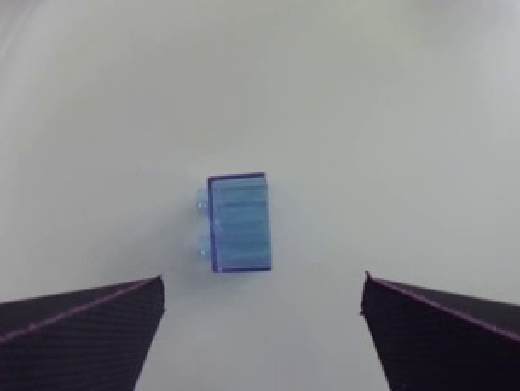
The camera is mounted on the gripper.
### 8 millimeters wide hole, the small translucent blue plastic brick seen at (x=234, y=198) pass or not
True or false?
False

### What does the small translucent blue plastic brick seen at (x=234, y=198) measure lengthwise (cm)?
3.2 centimeters

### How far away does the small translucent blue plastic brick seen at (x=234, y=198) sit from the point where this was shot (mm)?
127 millimeters

